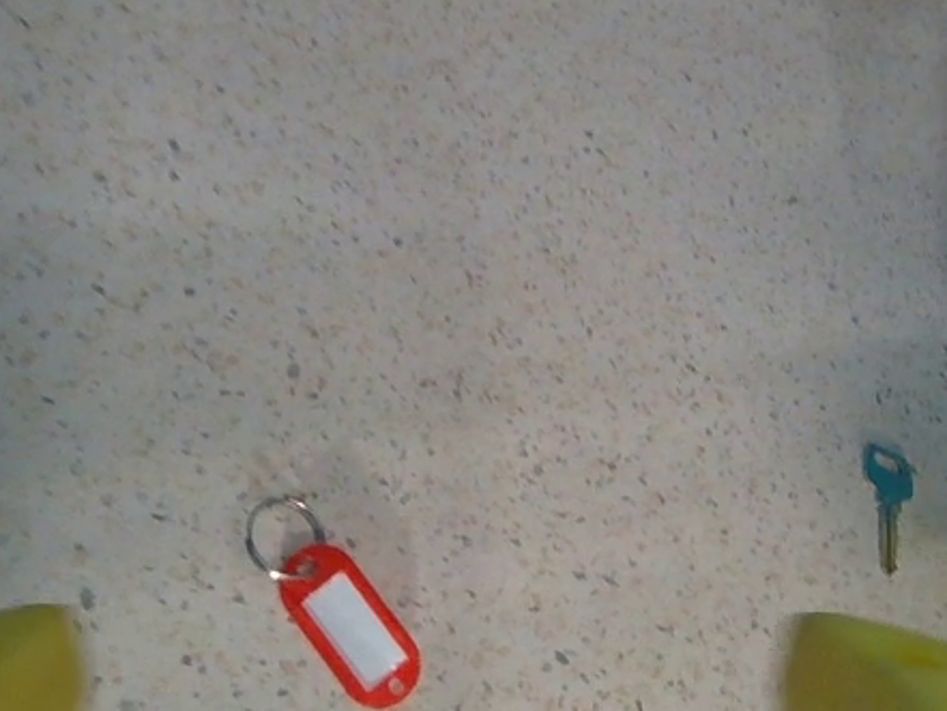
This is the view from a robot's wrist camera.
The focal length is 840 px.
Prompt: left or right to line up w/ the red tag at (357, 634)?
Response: Left.

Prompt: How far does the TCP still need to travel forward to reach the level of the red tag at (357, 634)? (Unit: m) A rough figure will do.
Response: About 0.10 m.

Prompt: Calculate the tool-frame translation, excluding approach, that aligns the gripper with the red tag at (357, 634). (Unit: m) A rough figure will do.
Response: 0.02 m left / 0.10 m down.

